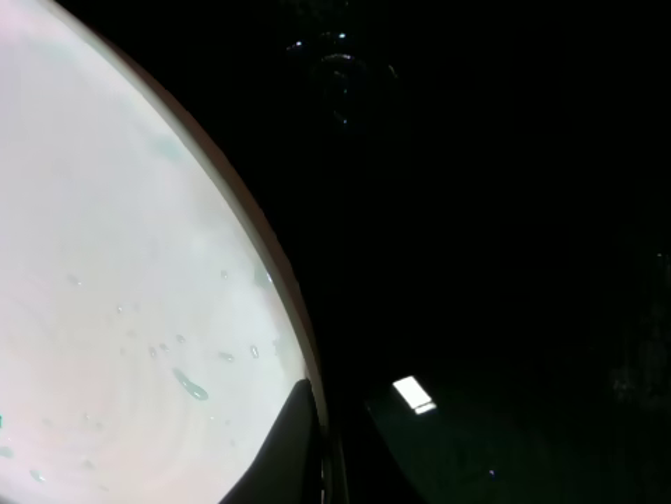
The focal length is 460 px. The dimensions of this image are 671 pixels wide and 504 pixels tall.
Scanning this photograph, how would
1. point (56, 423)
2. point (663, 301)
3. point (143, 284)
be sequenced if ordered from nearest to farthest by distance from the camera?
point (663, 301) < point (143, 284) < point (56, 423)

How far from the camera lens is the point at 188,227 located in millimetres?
96

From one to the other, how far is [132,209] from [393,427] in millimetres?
77

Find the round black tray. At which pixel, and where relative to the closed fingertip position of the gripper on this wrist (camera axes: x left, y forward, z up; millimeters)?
[545,210], offset (-40, -15, 42)

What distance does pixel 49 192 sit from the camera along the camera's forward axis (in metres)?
0.101

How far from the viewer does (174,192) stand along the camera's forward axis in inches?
3.70

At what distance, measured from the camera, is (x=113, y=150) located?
9.3cm

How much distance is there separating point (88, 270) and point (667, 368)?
124 mm

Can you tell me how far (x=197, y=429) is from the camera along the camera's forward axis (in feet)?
0.384

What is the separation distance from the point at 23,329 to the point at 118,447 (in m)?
0.043

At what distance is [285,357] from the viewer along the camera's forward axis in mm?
101

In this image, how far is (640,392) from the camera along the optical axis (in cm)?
8.9

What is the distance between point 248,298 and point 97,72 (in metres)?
0.055

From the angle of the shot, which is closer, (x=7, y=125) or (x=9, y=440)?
(x=7, y=125)

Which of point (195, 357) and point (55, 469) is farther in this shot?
point (55, 469)

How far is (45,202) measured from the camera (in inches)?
4.03

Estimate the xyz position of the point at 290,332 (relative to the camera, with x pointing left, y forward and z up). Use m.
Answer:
(0.010, 0.098, -0.017)

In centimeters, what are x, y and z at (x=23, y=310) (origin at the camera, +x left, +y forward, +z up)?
(8.4, 11.7, -1.6)
